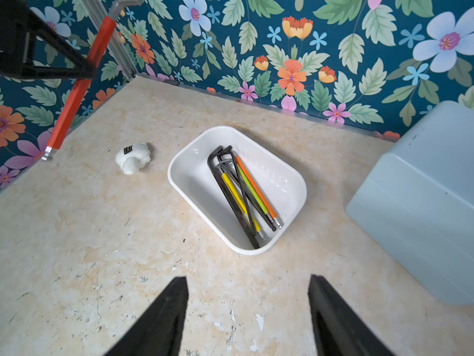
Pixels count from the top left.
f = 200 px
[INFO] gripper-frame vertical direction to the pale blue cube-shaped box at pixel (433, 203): down
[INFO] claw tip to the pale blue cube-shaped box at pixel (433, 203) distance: 24.2 centimetres
